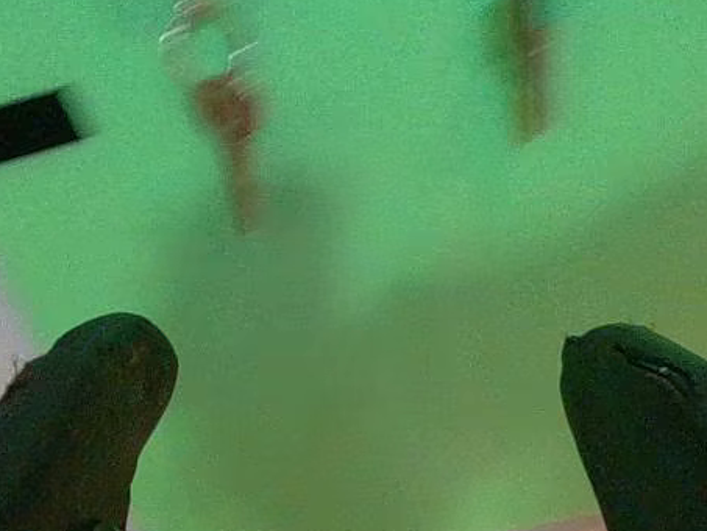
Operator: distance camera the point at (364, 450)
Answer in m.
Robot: 0.271
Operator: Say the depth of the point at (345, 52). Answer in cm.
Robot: 19.1
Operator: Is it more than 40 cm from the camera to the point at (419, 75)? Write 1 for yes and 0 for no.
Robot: 0
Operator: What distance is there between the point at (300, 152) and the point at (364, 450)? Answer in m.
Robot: 0.136
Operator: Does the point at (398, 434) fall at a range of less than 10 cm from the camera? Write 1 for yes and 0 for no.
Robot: 0
